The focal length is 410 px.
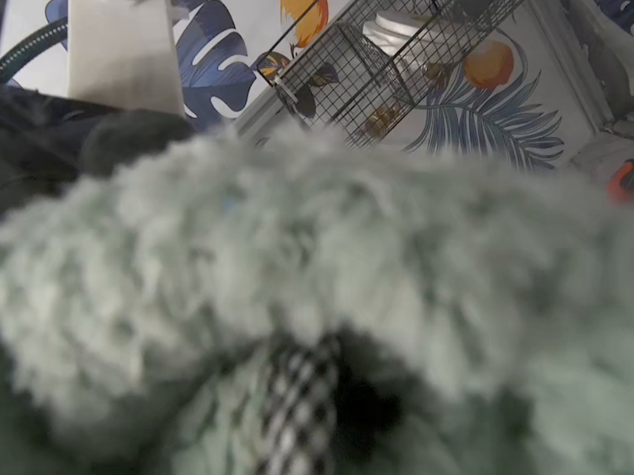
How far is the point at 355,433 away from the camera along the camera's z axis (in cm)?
6.5

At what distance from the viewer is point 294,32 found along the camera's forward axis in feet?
1.871

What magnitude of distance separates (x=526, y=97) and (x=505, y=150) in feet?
0.275

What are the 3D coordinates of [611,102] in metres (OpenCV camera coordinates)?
(0.500, -0.214, 0.657)

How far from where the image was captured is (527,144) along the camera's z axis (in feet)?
2.226

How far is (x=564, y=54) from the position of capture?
0.619 meters

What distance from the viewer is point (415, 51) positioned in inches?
17.55

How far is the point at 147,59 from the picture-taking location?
0.159 metres

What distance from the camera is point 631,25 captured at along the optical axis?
52.3 cm

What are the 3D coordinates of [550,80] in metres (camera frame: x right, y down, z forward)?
(0.384, -0.240, 0.639)

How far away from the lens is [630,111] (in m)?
0.647

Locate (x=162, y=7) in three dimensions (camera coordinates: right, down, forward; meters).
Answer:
(-0.058, -0.082, 0.154)

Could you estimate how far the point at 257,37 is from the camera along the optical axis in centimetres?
56.9
